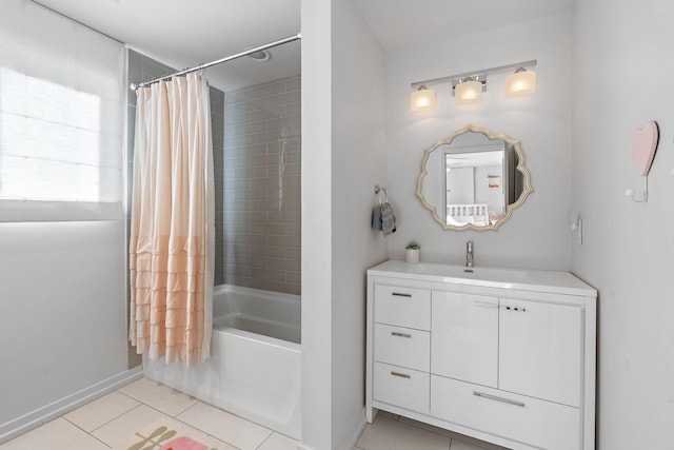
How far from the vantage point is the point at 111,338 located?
2.20 meters

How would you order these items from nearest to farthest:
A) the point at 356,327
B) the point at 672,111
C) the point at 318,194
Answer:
the point at 672,111
the point at 318,194
the point at 356,327

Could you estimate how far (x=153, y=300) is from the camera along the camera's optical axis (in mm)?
2000

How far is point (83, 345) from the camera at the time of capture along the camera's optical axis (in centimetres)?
204

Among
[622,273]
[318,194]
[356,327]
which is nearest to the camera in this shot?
[622,273]

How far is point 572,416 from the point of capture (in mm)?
1398

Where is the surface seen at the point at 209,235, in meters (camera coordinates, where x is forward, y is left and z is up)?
(1.99, 0.84, -0.07)

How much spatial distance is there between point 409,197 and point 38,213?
2349 mm

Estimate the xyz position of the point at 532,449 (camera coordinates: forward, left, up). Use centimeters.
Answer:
(148, -95, -110)

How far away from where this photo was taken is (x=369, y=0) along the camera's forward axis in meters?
1.73

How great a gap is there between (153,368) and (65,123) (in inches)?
70.9

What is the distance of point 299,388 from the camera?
5.54 feet

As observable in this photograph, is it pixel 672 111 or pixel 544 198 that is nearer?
pixel 672 111

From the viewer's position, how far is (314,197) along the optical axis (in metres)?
1.55

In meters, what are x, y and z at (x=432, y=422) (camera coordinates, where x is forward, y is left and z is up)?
(1.70, -0.53, -1.10)

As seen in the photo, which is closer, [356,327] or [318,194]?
[318,194]

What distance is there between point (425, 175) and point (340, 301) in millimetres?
1141

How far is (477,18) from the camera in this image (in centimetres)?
189

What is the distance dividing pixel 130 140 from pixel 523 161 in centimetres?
278

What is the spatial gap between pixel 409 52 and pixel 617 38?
1.36 metres

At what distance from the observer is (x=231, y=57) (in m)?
1.87

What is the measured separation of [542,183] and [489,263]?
1.98 feet
